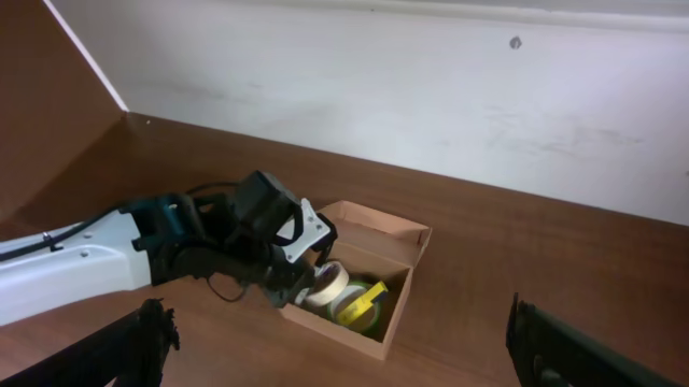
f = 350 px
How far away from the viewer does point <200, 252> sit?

34.6 cm

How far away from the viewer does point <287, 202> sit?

39.4 cm

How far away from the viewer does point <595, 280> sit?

63.7 cm

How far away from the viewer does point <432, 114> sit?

70.7 cm

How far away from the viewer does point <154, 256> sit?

31.8 cm

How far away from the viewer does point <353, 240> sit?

69.5 cm

